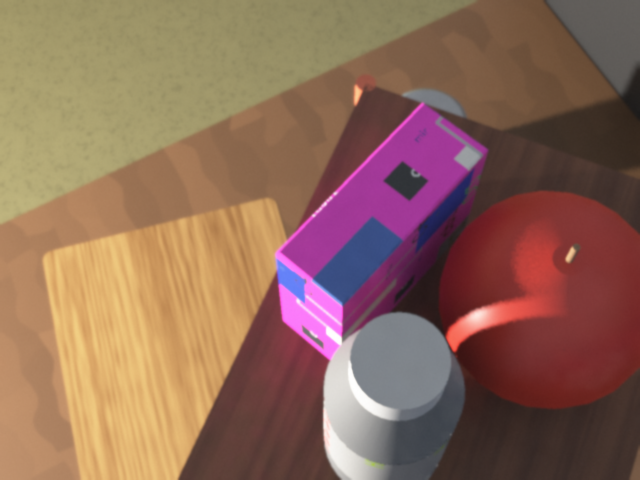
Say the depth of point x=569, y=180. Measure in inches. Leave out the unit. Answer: 17.2
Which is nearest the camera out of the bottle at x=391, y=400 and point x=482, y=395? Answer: bottle at x=391, y=400
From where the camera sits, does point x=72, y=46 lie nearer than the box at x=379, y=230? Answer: No
